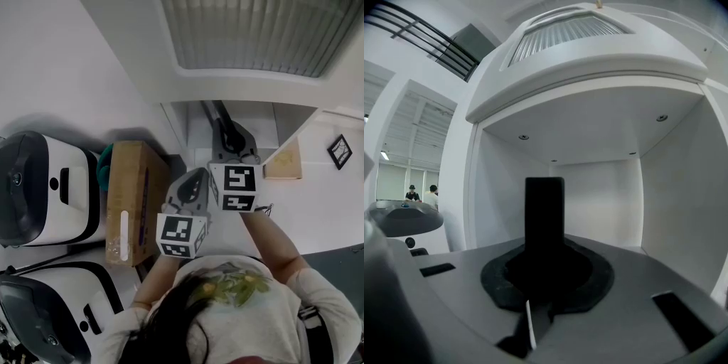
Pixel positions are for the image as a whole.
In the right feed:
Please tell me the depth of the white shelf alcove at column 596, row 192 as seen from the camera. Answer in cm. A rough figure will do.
Estimated at 27 cm.
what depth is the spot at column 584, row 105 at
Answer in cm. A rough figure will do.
I'd estimate 9 cm.
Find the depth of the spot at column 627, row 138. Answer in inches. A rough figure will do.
The spot at column 627, row 138 sits about 5 in away.
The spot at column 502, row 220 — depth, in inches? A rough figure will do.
6 in from the camera.
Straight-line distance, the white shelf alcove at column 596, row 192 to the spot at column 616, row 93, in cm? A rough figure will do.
They're about 24 cm apart.
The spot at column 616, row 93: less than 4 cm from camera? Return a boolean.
false
